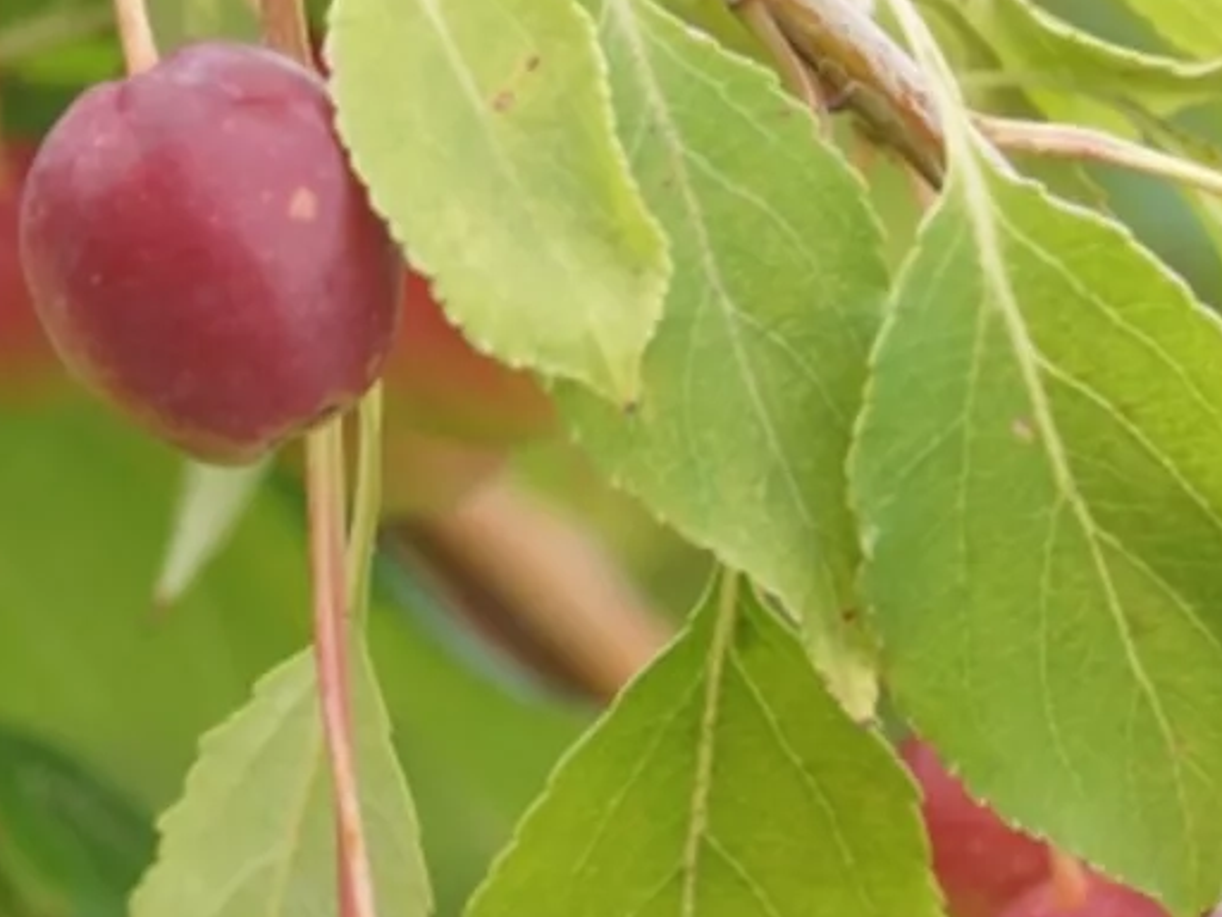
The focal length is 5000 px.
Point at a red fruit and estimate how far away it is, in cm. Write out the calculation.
Position in the image: (211, 251)
Opposite edges: (132, 77), (289, 433)
Apparent span = sqrt((289 - 132)^2 + (433 - 77)^2) = 389 px
Actual span ≈ 2.2 cm
Distance from the camera = focal length * actual span / apparent span = 5000 * 2.2 / 389 = 28.3 cm
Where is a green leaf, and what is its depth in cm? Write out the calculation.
Position in the image: (1089, 545)
Opposite edges: (958, 161), (1216, 899)
Apparent span = sqrt((1216 - 958)^2 + (899 - 161)^2) = 782 px
Actual span ≈ 4.5 cm
Distance from the camera = focal length * actual span / apparent span = 5000 * 4.5 / 782 = 28.8 cm
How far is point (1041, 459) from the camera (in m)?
0.29
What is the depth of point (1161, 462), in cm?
28.8
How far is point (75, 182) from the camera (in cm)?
28.7
